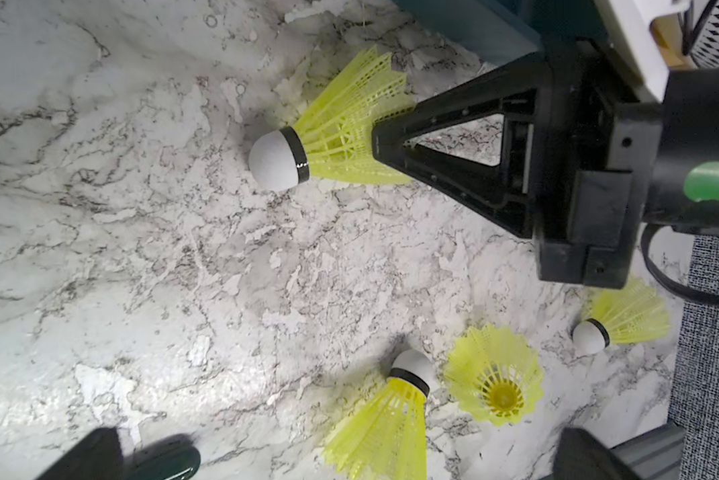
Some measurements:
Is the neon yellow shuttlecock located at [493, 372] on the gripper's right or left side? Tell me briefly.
I'd say right.
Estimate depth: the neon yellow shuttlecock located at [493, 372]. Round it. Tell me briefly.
32cm from the camera.
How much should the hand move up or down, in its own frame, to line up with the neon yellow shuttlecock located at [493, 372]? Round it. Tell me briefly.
Shift 16cm down.
